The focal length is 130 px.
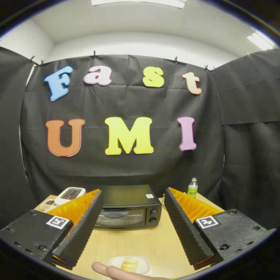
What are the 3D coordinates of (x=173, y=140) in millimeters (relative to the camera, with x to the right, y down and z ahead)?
(251, 4, 927)

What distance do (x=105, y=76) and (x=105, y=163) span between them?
0.80m

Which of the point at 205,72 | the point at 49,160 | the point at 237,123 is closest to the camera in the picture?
the point at 49,160

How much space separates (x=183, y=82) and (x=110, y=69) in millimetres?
671

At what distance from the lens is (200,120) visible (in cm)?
99.3

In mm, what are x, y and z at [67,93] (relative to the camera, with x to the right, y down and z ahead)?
(-568, -438, 834)

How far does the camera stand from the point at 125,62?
0.95 m

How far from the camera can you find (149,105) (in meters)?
0.96

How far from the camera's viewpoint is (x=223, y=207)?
860mm

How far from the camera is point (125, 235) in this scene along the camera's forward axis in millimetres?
406

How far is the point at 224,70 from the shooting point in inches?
34.68

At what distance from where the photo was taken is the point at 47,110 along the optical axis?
778 mm

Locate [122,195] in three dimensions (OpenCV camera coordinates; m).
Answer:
(-0.076, 0.283, 0.515)

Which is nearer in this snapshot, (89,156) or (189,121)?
(89,156)

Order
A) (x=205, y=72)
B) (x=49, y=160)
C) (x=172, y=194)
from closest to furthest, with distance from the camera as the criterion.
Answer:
(x=172, y=194), (x=49, y=160), (x=205, y=72)

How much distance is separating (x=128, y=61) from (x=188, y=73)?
1.987 feet

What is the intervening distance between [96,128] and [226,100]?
3.885ft

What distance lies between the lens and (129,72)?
0.94 m

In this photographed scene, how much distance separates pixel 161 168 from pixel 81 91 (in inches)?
36.07

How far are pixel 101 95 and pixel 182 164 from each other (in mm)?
862

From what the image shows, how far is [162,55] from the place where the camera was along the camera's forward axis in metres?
1.03

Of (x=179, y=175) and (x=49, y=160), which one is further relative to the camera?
(x=179, y=175)

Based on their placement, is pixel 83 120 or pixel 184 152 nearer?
pixel 83 120
